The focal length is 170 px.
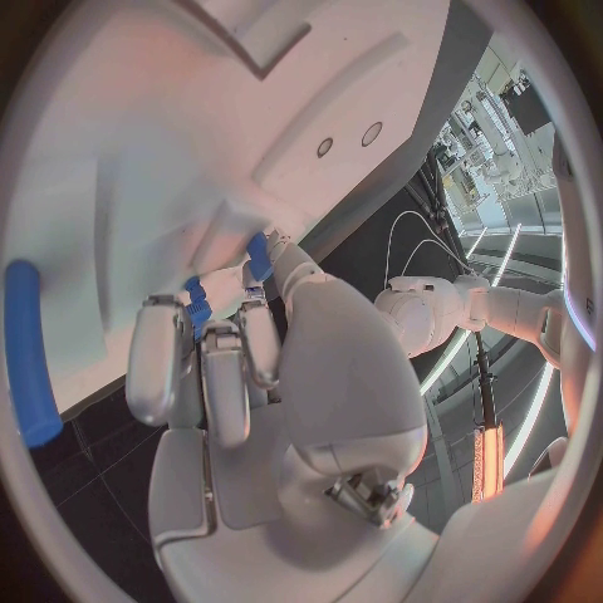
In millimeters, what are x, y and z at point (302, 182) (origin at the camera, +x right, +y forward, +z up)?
(5, 112, 70)

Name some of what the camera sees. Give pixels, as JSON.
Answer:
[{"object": "board", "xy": [163, 140]}, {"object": "blue rod", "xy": [29, 353]}]

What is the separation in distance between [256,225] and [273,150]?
53 millimetres

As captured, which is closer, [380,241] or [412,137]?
[412,137]

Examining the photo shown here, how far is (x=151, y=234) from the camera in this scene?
6.2 centimetres

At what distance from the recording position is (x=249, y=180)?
86 mm

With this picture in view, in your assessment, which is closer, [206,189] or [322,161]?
[206,189]

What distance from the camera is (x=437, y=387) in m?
2.164

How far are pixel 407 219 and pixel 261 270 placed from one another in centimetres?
71.5

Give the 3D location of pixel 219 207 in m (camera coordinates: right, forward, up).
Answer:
(-0.045, 0.088, 0.044)

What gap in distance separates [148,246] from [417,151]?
40.6 cm

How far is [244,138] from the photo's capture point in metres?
0.061

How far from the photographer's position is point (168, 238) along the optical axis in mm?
74

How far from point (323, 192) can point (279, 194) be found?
62 millimetres

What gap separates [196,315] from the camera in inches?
4.95

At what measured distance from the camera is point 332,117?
2.79 inches

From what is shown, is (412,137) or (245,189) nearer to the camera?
(245,189)

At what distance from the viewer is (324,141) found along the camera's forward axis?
0.086m
